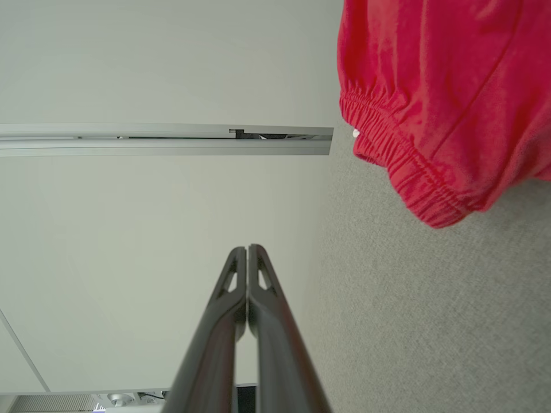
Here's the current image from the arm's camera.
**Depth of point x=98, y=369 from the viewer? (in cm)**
91.6 cm

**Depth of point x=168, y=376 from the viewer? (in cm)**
98.5 cm

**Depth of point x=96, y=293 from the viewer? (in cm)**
79.8 cm

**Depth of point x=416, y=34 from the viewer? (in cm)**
13.4 cm

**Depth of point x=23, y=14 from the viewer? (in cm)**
51.9 cm

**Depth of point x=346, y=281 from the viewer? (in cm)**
32.1 cm

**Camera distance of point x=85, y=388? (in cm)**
94.2 cm

